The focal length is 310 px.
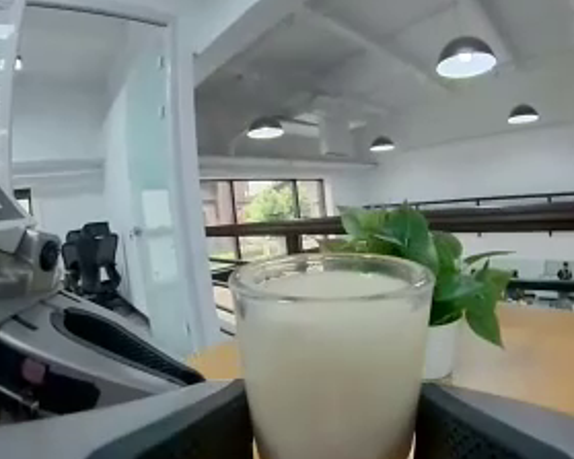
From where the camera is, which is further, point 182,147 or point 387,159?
point 387,159

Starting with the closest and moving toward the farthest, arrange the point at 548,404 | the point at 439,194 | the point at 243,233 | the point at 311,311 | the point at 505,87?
1. the point at 311,311
2. the point at 548,404
3. the point at 243,233
4. the point at 505,87
5. the point at 439,194

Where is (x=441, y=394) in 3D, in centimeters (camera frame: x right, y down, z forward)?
(4.0, 4.4, 6.9)

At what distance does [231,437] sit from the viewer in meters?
0.074

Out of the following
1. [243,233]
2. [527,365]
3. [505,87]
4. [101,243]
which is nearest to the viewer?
[527,365]

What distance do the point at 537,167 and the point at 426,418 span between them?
6229 mm

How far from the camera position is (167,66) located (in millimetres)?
1852

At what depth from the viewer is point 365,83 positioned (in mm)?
5079

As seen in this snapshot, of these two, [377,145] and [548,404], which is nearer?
[548,404]

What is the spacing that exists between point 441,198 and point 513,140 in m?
1.805

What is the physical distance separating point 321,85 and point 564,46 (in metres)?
4.283

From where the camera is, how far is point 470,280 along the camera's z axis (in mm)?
359

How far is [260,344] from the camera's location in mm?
67

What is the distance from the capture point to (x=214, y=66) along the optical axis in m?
2.141

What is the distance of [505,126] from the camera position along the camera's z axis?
463.3 centimetres

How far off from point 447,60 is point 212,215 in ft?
14.920

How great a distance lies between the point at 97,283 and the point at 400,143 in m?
5.861

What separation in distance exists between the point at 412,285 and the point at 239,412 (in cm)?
5.9

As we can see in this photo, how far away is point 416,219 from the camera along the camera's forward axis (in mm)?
438

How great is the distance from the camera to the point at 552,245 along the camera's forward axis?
157.51 inches

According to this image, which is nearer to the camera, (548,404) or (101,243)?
(548,404)

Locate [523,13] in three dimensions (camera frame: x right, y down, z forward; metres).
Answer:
(3.197, -3.140, 3.087)

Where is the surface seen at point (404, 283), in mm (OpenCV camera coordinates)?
(32, 15, 79)
